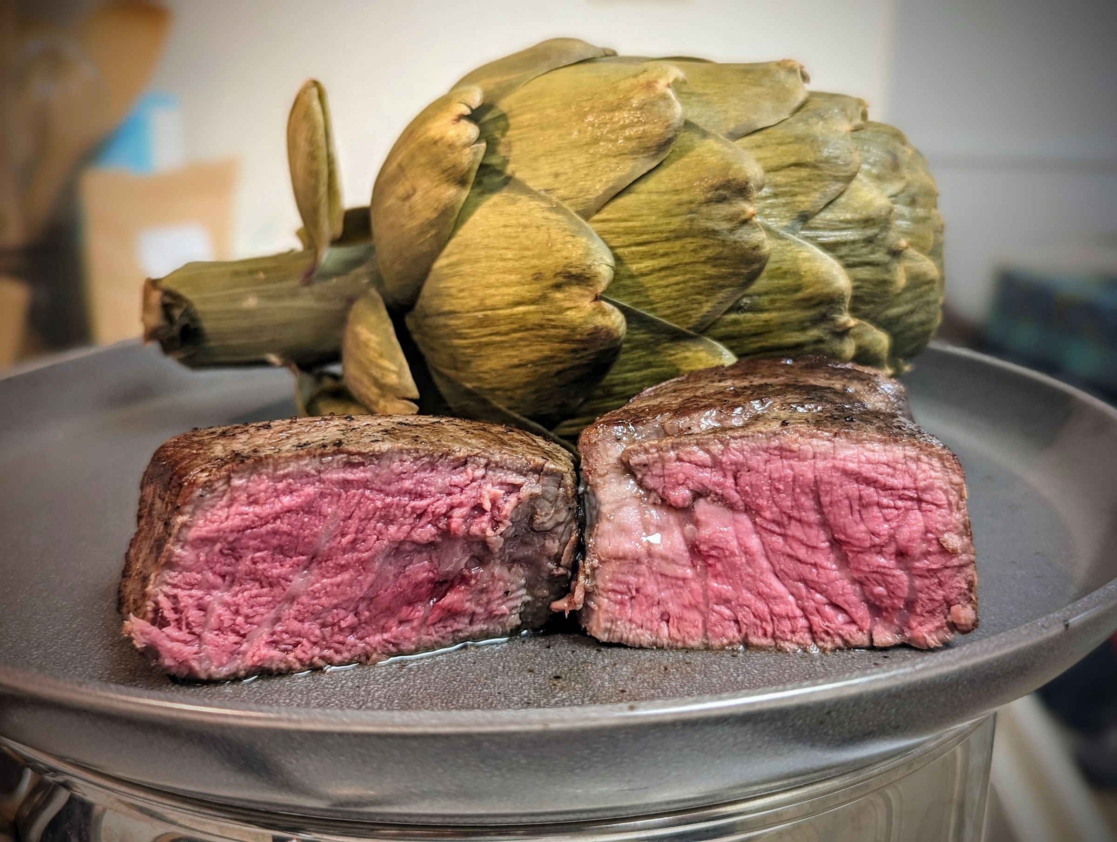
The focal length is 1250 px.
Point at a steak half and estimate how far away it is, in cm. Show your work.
Pixel: (342, 543)
Edges: (124, 569), (573, 513)
Size in the image = √((573 - 124)² + (569 - 513)²) = 452 px
Real size ≈ 7.9 cm
Depth = focal length · real size / size in the image = 1250 · 7.9 / 452 = 21.8 cm
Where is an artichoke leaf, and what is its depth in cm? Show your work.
Pixel: (518, 300)
Edges: (489, 169), (543, 417)
Size in the image = √((543 - 489)² + (417 - 169)²) = 254 px
Real size ≈ 5.1 cm
Depth = focal length · real size / size in the image = 1250 · 5.1 / 254 = 25.1 cm
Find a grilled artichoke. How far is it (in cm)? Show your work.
Pixel: (618, 235)
Edges: (149, 290), (931, 207)
Size in the image = √((931 - 149)² + (290 - 207)²) = 786 px
Real size ≈ 16.1 cm
Depth = focal length · real size / size in the image = 1250 · 16.1 / 786 = 25.6 cm
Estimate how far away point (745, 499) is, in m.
0.221
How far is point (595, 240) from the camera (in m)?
0.246
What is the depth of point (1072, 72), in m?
0.308
